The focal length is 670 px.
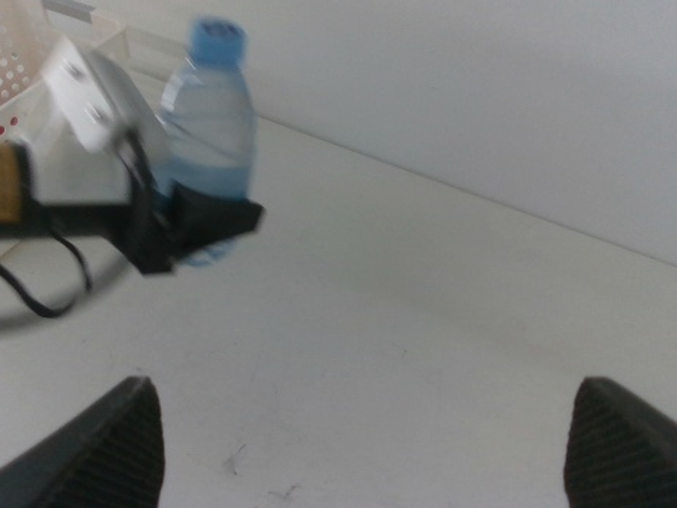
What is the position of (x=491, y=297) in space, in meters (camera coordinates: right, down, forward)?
(0.141, 0.040, 0.616)

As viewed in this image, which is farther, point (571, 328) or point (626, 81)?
point (571, 328)

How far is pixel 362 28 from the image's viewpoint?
2.145 ft

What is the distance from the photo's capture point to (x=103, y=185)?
36.5cm

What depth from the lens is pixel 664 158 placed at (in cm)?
57.0

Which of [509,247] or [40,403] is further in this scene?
[509,247]

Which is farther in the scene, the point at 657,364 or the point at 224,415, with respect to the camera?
the point at 657,364

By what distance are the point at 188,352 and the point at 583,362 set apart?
0.33 m

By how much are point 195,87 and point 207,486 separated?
0.29 m

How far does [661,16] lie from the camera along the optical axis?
49.7cm

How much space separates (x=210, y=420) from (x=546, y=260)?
348mm

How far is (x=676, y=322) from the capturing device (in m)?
0.60

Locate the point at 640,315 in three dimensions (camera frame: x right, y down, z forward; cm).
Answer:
(26.9, 5.5, 60.2)

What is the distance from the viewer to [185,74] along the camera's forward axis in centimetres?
37.8

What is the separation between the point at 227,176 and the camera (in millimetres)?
395

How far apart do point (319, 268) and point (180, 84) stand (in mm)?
291

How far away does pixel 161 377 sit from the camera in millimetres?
550

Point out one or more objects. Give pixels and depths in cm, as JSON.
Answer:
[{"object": "held bottle", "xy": [211, 124], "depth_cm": 38.1}]
